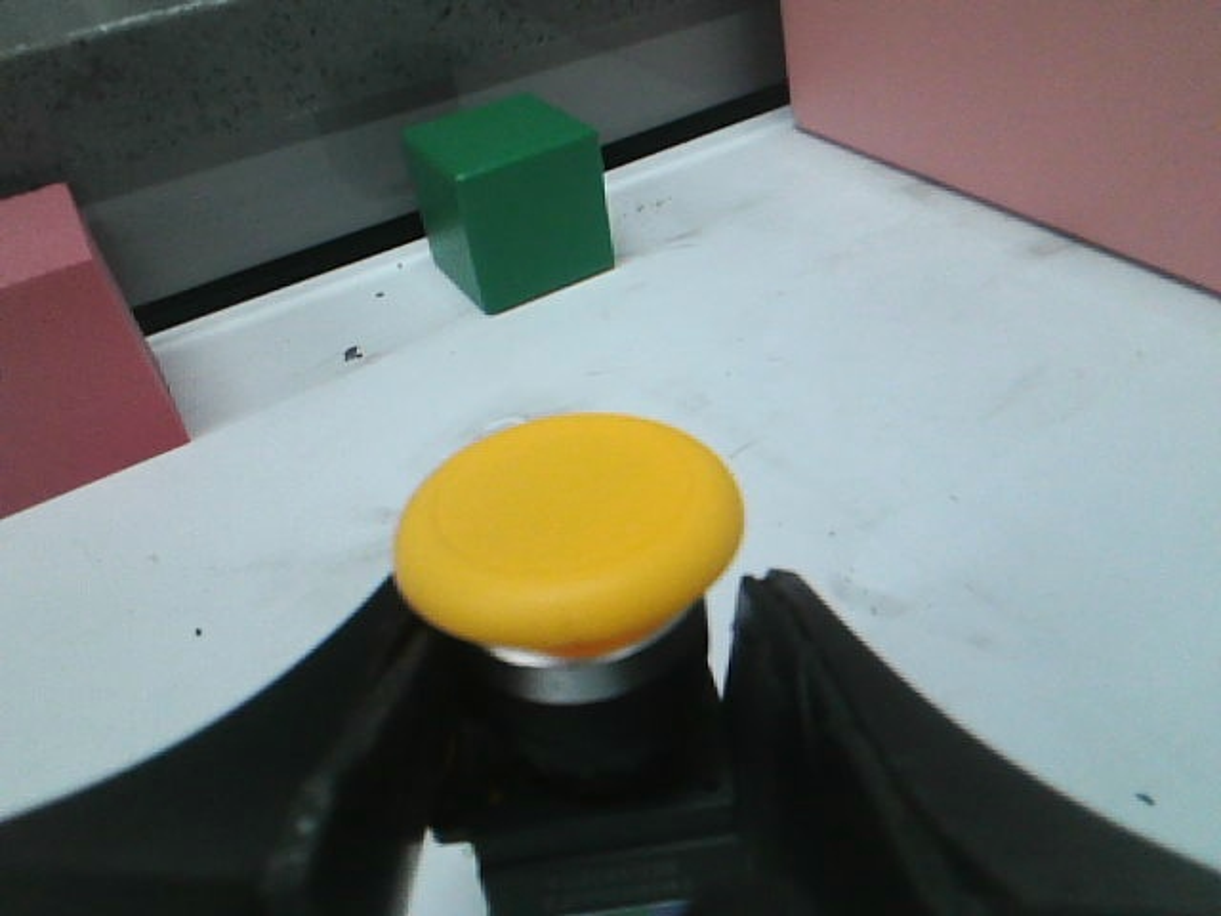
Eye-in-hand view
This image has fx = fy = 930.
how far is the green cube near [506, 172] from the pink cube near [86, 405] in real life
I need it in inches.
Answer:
Around 5.2 in.
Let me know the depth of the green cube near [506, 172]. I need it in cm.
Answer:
Roughly 28.1 cm.
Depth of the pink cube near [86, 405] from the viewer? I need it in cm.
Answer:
Depth: 24.9 cm.
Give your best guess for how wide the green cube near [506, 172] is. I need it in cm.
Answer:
I'd say 6.3 cm.
